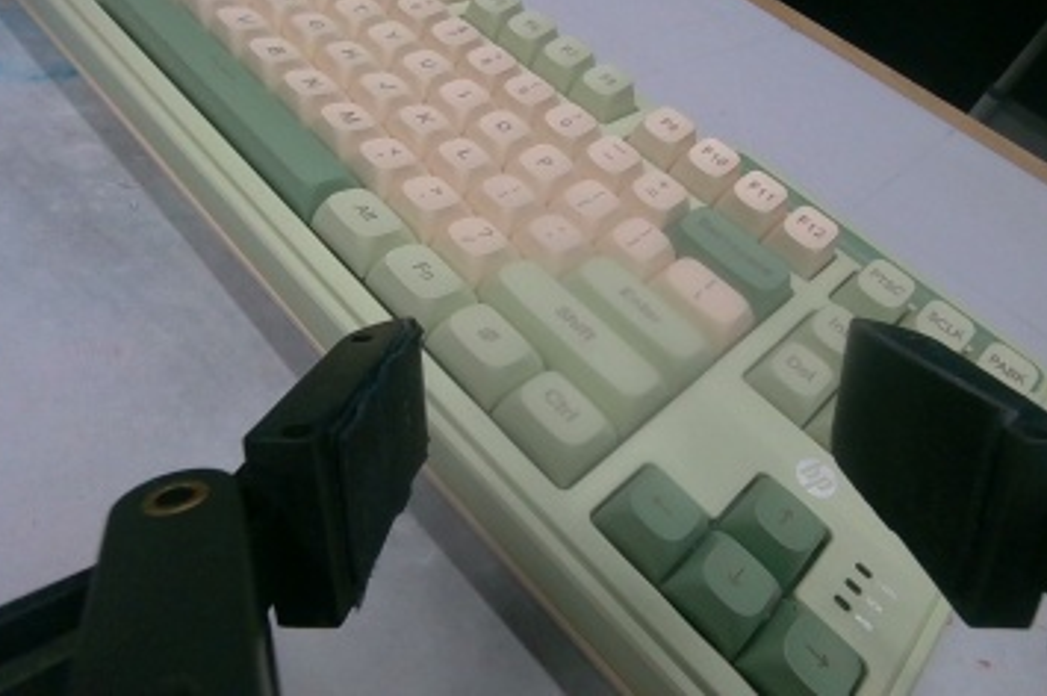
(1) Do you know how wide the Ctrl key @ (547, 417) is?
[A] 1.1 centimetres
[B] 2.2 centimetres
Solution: B
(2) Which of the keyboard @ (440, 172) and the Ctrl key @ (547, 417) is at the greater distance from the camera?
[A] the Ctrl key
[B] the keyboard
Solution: B
